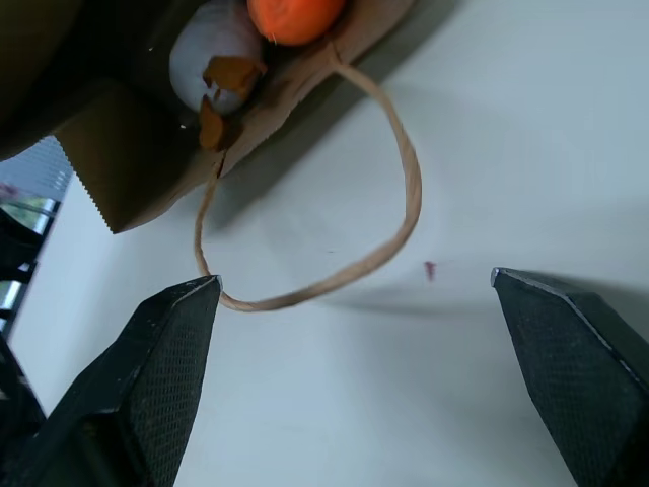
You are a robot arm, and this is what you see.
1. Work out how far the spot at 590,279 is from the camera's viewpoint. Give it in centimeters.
9.6 centimeters
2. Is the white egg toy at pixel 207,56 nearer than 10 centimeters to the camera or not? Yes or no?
No
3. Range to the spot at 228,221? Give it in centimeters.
22.1 centimeters
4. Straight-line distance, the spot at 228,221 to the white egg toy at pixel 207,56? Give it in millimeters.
85 millimeters
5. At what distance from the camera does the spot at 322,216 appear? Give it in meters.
0.165 meters
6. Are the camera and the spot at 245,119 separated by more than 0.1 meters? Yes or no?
Yes
